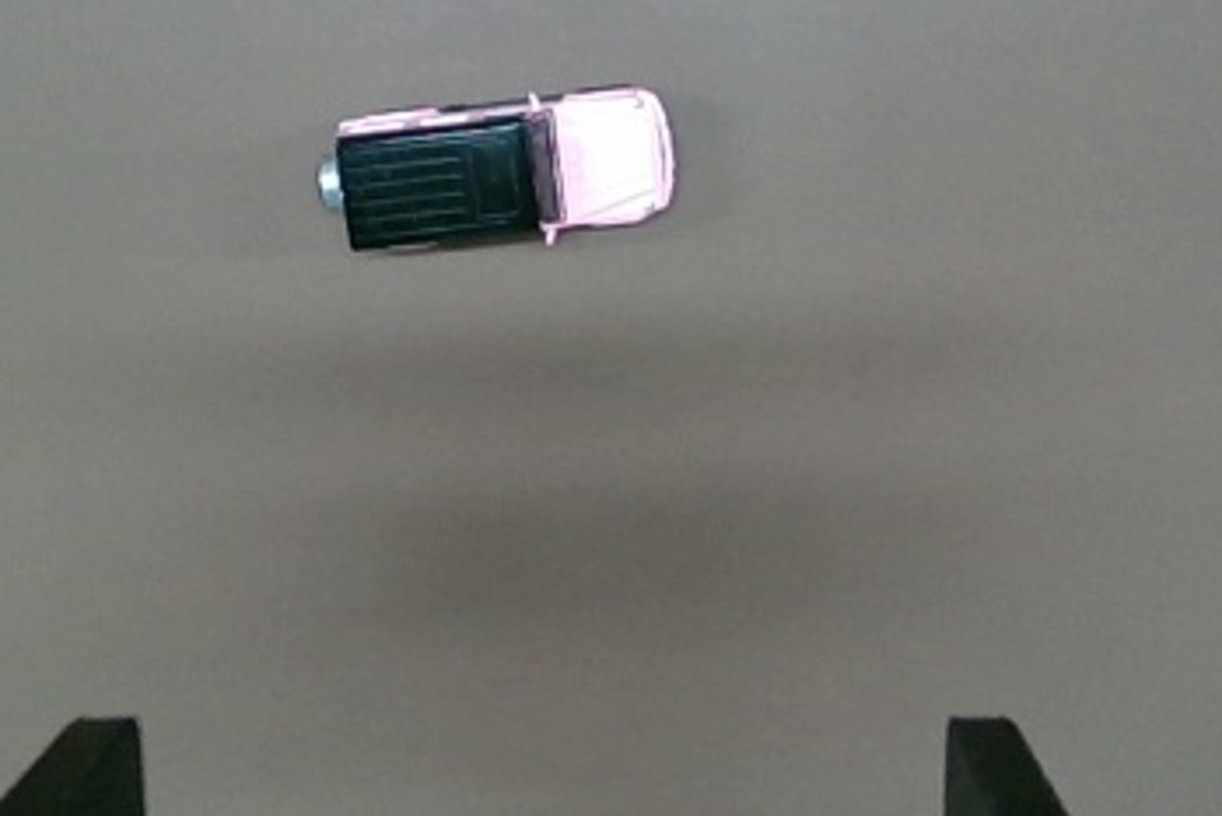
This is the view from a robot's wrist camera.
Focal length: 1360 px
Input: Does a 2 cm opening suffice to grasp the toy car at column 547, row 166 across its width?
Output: No.
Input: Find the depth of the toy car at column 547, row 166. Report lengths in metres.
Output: 0.497
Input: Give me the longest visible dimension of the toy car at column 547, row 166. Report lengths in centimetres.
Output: 13.1
